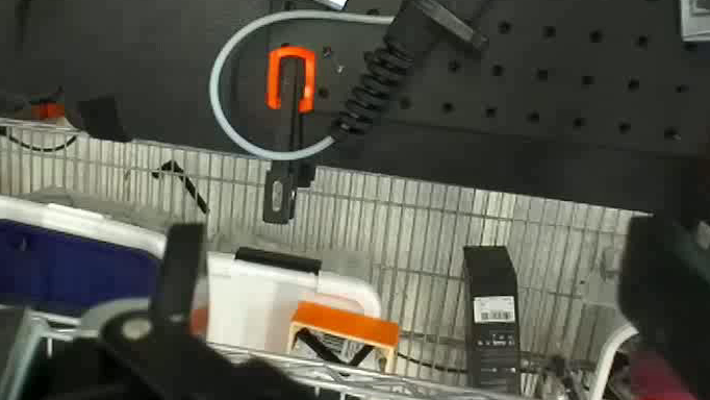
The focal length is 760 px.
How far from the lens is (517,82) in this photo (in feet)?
1.597

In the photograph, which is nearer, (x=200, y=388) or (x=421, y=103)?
(x=200, y=388)

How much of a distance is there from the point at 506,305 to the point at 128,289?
21.79 inches

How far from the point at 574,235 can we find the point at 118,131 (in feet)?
2.792

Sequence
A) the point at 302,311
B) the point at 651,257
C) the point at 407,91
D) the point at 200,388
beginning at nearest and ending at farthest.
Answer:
the point at 200,388, the point at 651,257, the point at 407,91, the point at 302,311

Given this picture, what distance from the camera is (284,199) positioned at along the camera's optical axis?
490 mm

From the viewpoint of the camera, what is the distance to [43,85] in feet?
4.686

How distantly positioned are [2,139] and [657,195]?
52.37 inches

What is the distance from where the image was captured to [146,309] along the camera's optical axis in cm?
11.1

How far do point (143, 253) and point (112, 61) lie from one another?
0.638 meters

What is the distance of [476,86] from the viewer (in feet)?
1.611

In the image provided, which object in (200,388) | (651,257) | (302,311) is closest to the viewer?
(200,388)

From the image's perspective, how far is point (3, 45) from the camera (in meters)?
1.406

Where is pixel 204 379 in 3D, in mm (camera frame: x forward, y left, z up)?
(93, 18, -22)

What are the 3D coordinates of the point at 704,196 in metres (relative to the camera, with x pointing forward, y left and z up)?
(0.492, -0.213, 0.003)

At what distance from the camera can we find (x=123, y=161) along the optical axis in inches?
56.26

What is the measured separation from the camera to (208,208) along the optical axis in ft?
4.510

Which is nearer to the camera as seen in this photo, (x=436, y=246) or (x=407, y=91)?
(x=407, y=91)

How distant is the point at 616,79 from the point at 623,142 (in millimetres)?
39

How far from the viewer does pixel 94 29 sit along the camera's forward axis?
0.524m

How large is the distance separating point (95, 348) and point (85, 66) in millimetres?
466

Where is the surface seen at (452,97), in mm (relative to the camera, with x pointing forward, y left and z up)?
(495, -61, 66)

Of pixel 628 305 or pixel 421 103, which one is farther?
pixel 421 103
